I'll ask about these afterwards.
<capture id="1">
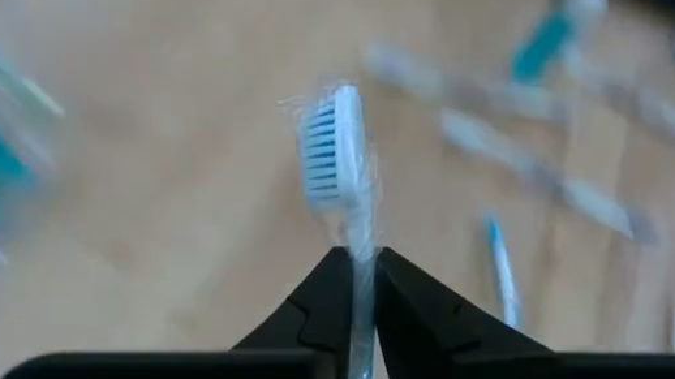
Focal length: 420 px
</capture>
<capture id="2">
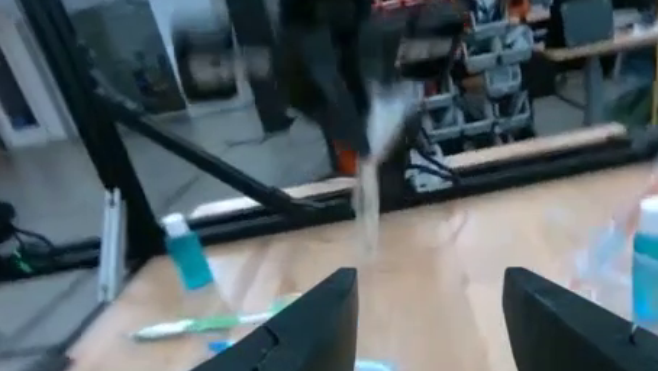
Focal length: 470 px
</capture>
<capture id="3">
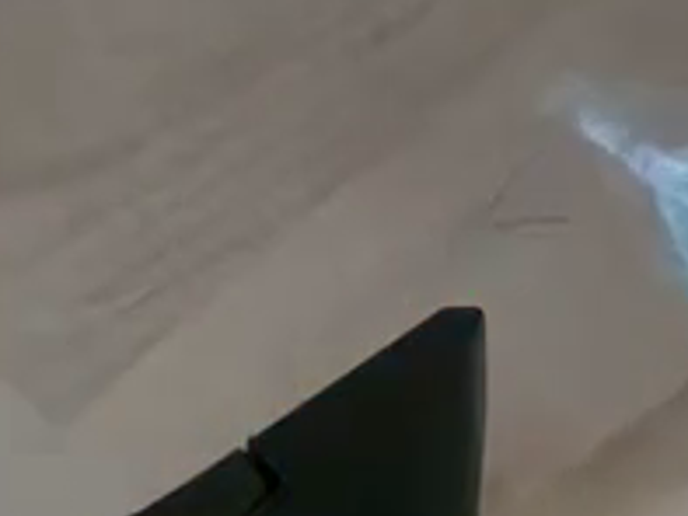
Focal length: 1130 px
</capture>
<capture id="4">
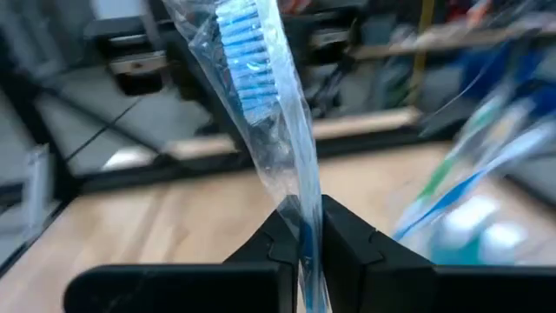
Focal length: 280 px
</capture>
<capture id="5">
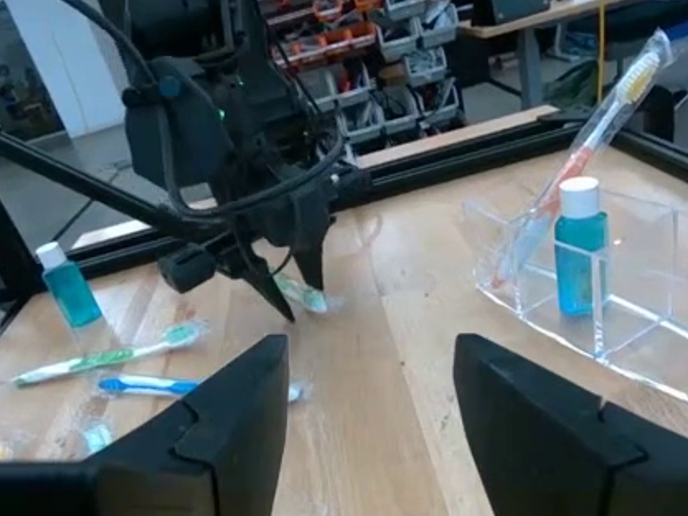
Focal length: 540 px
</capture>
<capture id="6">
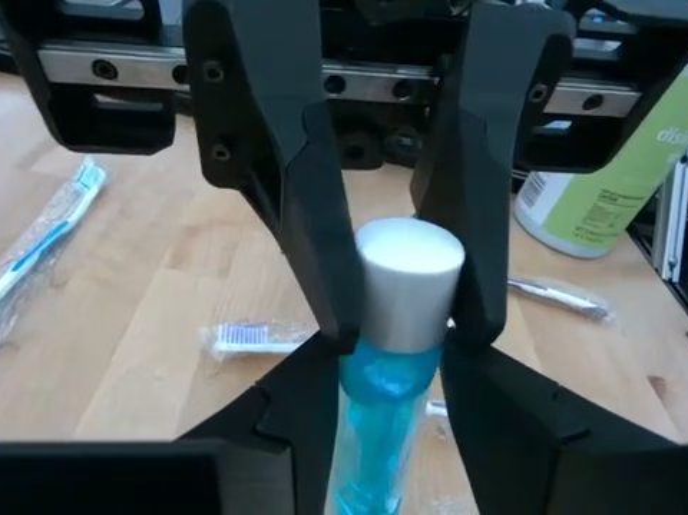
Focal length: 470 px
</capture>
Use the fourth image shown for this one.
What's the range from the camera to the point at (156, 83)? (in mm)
203 millimetres
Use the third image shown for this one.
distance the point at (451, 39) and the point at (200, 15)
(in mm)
27 millimetres
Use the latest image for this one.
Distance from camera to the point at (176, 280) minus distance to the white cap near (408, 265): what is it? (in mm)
226 millimetres
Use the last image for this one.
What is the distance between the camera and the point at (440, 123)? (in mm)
121 millimetres
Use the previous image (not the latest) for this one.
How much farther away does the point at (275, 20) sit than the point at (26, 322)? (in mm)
1499 millimetres
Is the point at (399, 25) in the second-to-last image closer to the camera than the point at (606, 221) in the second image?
no
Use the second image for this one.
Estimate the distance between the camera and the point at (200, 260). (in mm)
572 millimetres
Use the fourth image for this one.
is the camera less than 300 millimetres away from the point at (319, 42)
yes
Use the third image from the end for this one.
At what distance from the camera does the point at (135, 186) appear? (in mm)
528 millimetres
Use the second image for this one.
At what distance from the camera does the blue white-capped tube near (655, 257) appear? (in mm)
301 millimetres
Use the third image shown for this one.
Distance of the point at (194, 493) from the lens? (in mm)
74 millimetres
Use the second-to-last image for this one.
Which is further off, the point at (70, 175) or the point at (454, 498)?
the point at (70, 175)
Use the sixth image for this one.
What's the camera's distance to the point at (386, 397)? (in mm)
96 millimetres
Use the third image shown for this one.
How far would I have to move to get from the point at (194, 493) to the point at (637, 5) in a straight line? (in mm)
68 millimetres
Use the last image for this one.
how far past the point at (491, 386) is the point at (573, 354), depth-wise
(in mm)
274 millimetres
